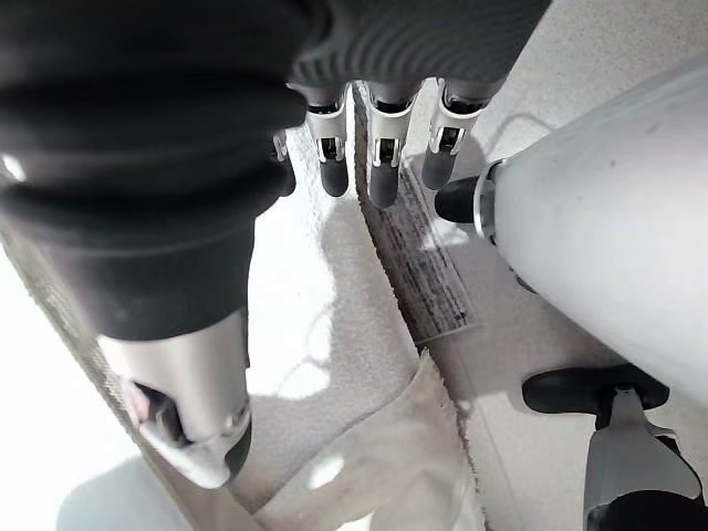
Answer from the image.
Check if the point at column 129, row 53 is closer to camera than the point at column 418, row 210. -> yes
i need the depth for the point at column 401, row 208 -> approx. 615mm
What depth does the camera see the point at column 32, row 197 at? -> approx. 67mm
